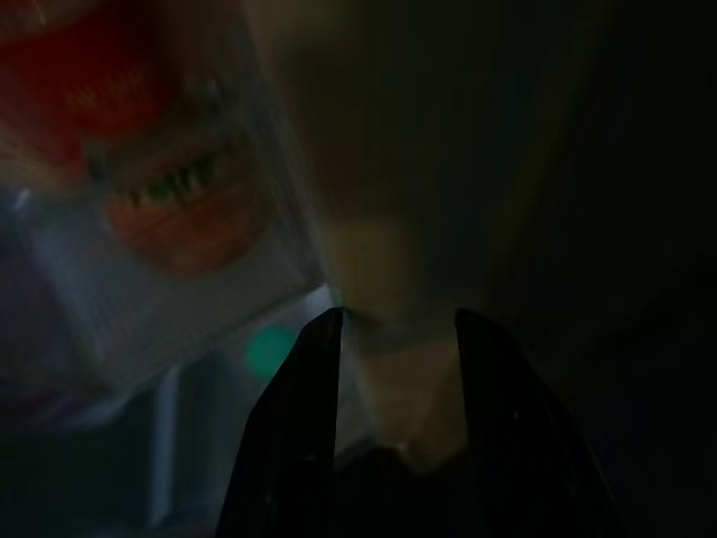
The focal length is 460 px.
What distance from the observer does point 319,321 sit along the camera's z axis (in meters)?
0.093

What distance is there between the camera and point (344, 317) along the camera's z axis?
101mm

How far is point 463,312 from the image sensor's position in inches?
4.09
